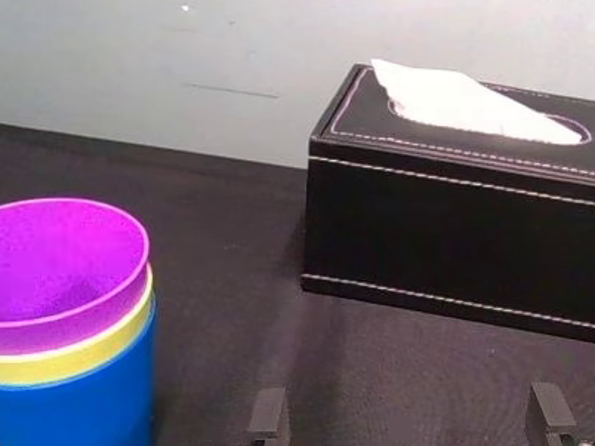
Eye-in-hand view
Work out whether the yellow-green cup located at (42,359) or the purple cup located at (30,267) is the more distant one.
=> purple cup
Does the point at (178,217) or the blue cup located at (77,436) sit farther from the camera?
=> point at (178,217)
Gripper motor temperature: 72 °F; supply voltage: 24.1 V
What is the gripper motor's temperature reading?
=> 72 °F
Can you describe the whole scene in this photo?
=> A black box with pale stitching and a white tissue poking out of its top sits on a dark surface in front of a light wall. On the left is a nested stack of purple, yellow and blue cups. The two tips of a gripper show at the bottom edge.
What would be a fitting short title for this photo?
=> Household Items on a Dark Surface
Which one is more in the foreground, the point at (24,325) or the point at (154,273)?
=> point at (24,325)
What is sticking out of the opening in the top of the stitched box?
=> A white tissue
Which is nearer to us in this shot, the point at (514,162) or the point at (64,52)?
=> point at (514,162)
